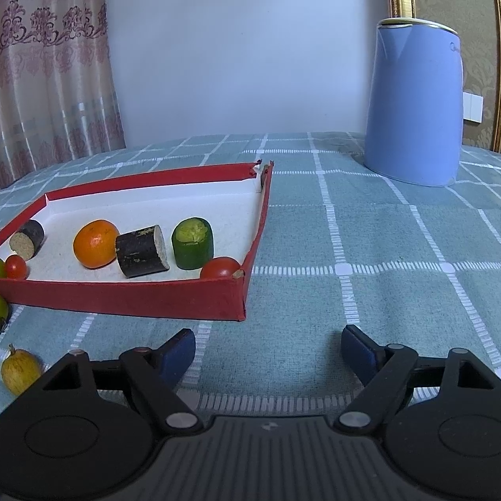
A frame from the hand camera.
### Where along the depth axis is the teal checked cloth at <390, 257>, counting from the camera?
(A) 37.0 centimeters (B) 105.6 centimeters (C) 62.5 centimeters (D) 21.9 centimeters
D

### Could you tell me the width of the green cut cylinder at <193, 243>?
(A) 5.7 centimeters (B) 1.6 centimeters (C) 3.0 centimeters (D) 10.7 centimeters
C

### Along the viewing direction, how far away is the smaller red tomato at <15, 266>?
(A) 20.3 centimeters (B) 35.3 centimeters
A

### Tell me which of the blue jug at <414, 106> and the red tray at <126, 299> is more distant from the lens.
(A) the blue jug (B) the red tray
A

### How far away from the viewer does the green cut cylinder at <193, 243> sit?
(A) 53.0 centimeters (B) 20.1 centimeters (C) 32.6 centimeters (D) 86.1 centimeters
B

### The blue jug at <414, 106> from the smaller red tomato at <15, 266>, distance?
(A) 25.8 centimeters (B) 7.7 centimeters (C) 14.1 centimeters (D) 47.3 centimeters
D

